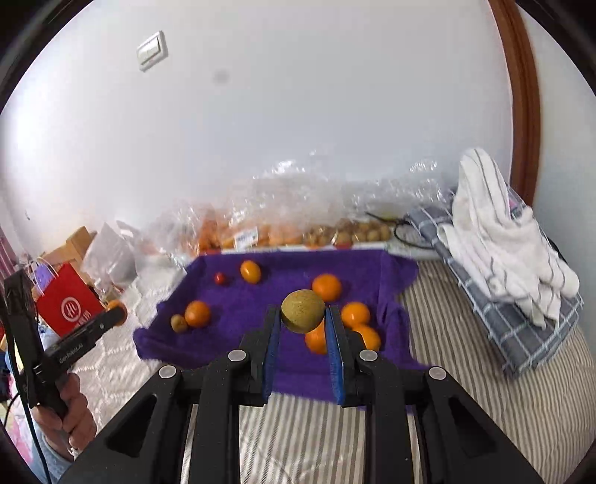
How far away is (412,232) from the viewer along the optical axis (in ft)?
1.221

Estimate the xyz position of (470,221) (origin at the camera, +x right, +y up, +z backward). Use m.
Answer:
(0.243, 0.046, -0.266)

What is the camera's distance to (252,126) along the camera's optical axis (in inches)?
16.03

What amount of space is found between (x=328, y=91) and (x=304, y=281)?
1.132 feet

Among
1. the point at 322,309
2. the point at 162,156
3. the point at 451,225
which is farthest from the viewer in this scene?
the point at 162,156

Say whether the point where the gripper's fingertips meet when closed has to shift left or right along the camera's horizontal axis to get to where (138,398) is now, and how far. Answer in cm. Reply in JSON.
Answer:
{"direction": "left", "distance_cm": 5.4}

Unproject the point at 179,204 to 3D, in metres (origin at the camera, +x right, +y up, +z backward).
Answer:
(-0.300, 0.119, -0.498)

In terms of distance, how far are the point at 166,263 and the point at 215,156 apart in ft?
0.874

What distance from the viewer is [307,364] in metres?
0.235

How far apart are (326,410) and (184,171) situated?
55.6 centimetres

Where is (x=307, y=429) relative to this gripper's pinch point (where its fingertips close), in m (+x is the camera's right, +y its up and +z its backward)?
(0.004, -0.135, -0.047)

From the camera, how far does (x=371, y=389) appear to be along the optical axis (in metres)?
0.063

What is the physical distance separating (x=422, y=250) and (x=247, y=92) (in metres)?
0.431

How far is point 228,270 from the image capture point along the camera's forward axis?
0.392 metres

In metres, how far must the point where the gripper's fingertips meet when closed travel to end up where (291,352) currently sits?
0.147

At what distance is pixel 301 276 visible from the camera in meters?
0.360

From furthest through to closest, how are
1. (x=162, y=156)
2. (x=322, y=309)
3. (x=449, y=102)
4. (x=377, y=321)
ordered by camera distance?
(x=162, y=156)
(x=449, y=102)
(x=377, y=321)
(x=322, y=309)

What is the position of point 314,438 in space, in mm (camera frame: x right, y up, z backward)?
(12, -176, -167)

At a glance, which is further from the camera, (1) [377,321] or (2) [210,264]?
(2) [210,264]

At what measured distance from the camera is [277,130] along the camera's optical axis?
408mm

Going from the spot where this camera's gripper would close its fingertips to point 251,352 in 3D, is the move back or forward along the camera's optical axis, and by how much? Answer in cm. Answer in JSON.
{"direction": "back", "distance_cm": 4.8}

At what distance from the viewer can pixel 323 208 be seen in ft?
1.346

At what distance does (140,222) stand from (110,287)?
23.4cm

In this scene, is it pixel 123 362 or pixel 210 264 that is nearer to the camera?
pixel 123 362

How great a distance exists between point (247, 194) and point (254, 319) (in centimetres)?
27.6

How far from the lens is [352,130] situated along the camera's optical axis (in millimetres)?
388

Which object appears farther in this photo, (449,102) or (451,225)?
(449,102)
